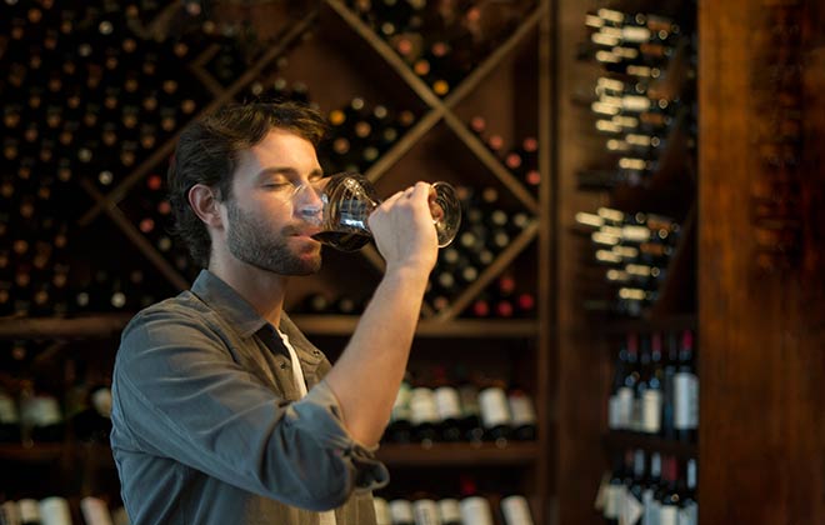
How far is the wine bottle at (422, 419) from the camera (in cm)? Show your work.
Endpoints: (423, 387), (425, 444)
Actual size ≈ 17.0 cm
Size in pixels = √((425 − 423)² + (444 − 387)²) = 57 px
Focal length ≈ 1130 px
Depth = focal length × actual size ÷ size in pixels = 1130 × 17.0 ÷ 57 = 337.0 cm
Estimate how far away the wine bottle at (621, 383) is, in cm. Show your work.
Endpoints: (630, 335), (619, 429)
Actual size ≈ 28.3 cm
Size in pixels = √((630 − 619)² + (429 − 335)²) = 95 px
Depth = focal length × actual size ÷ size in pixels = 1130 × 28.3 ÷ 95 = 336.6 cm
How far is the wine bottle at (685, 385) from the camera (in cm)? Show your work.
Endpoints: (685, 330), (685, 440)
Actual size ≈ 28.1 cm
Size in pixels = 440 − 330 = 110 px
Depth = focal length × actual size ÷ size in pixels = 1130 × 28.1 ÷ 110 = 288.7 cm
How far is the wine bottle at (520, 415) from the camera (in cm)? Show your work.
Endpoints: (518, 389), (526, 440)
Actual size ≈ 16.0 cm
Size in pixels = √((526 − 518)² + (440 − 389)²) = 52 px
Depth = focal length × actual size ÷ size in pixels = 1130 × 16.0 ÷ 52 = 347.7 cm
